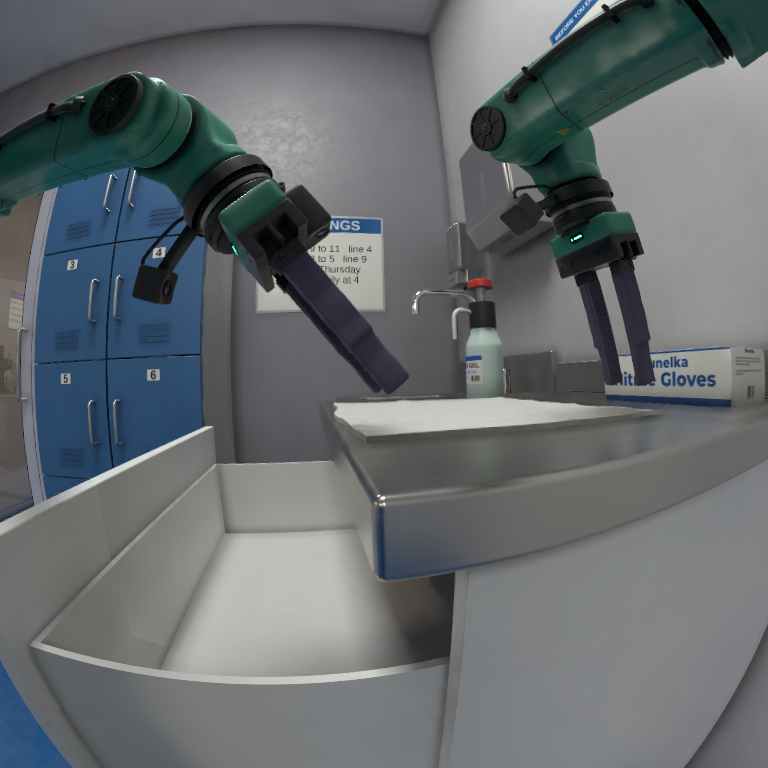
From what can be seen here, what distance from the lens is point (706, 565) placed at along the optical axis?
0.18 meters

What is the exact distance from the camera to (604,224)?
24.4cm

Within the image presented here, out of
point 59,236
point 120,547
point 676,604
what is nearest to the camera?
point 676,604

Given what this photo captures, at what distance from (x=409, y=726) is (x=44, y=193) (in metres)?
2.15

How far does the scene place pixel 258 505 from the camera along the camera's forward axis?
0.67 metres

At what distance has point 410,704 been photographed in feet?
0.51

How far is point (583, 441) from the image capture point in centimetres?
19.2

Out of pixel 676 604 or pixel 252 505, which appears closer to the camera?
pixel 676 604

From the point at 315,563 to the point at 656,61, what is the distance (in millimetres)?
702

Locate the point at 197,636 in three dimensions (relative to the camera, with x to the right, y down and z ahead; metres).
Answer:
(-0.219, 0.297, 0.329)

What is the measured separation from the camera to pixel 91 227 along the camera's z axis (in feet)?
2.72

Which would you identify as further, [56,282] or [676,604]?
[56,282]

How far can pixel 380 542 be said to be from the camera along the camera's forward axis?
120mm

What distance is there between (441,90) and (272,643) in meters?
2.08

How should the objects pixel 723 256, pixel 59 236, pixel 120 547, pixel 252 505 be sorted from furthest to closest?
pixel 59 236
pixel 252 505
pixel 723 256
pixel 120 547

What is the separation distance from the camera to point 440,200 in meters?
1.47

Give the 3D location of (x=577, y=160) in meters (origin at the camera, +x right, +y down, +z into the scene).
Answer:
(0.169, -0.195, 0.254)

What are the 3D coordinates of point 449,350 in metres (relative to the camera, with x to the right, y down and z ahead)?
(0.263, -0.135, 1.479)

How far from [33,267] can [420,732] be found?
1968mm

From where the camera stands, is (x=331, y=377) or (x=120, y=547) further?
(x=331, y=377)

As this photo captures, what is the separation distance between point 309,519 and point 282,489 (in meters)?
0.08

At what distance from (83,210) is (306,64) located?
4.222 feet

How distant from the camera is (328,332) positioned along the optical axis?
255 mm
